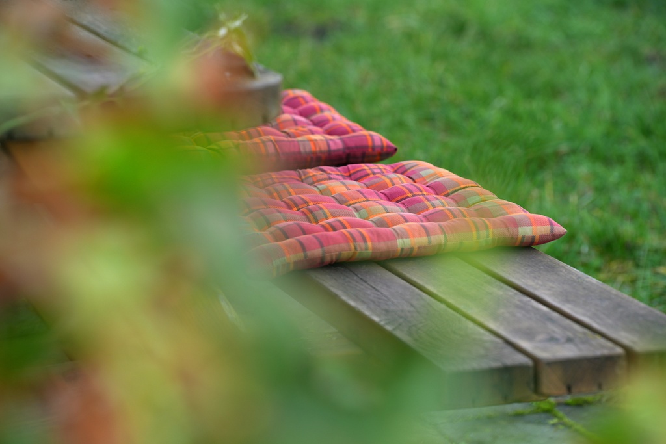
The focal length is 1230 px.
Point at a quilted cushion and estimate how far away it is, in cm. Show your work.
Pixel: (376, 216)
Opposite edges: (242, 214), (551, 219)
Size in the image = sqrt((551 - 242)^2 + (219 - 214)^2) = 309 px
True size: about 40.4 cm
Distance from the camera = focal length * true size / size in the image = 1230 * 40.4 / 309 = 160.8 cm
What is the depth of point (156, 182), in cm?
69.0
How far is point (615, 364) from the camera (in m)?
1.28
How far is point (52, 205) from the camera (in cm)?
70.9
